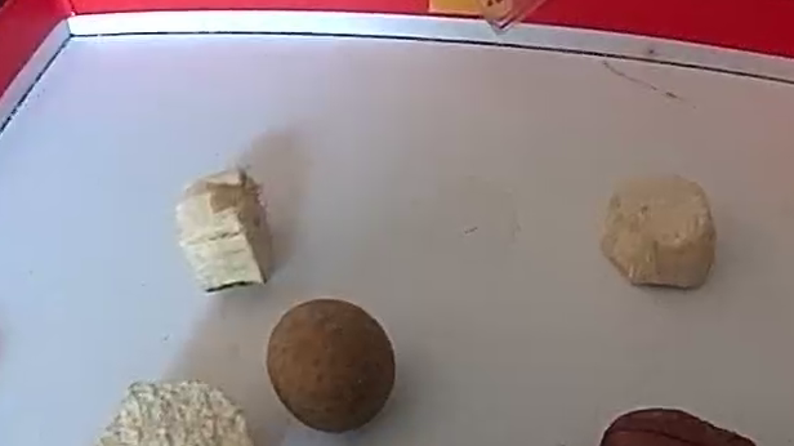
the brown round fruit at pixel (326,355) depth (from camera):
131 millimeters
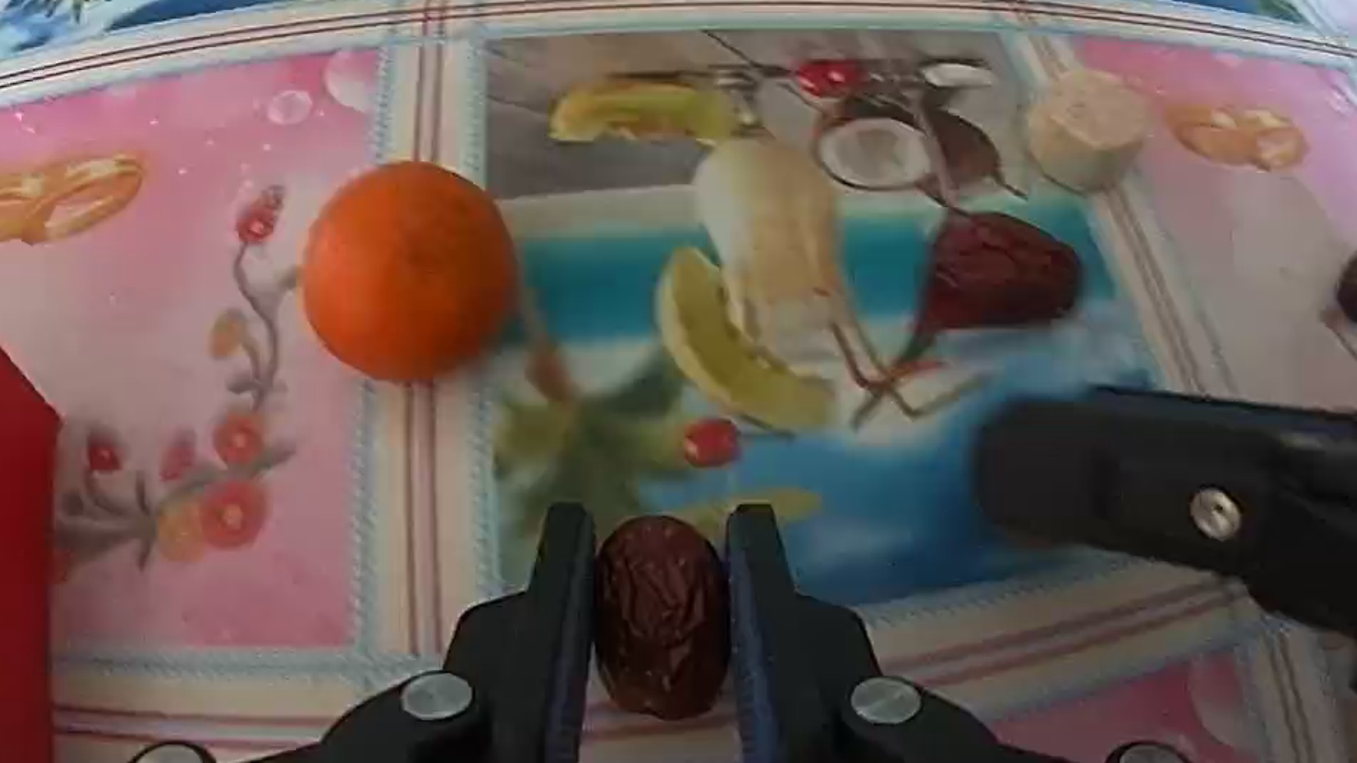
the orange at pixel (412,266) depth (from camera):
120 millimeters
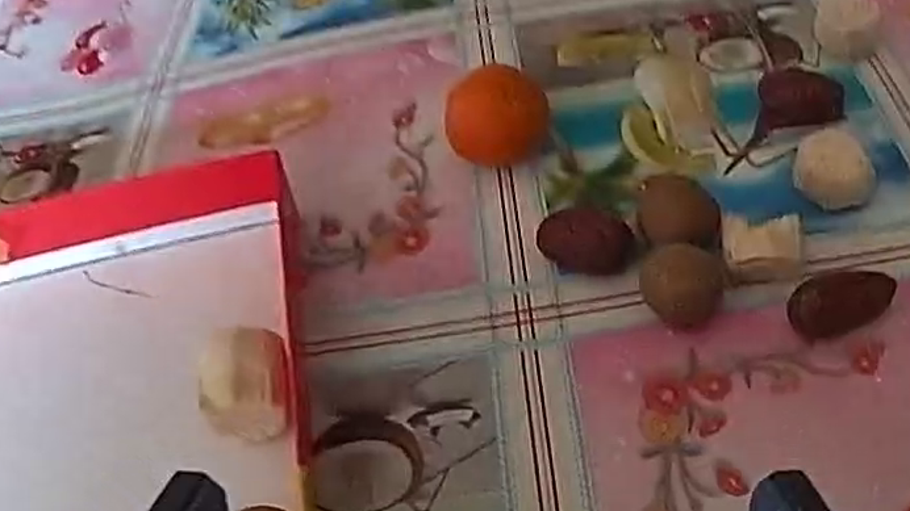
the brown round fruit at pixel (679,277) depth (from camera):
205 millimeters
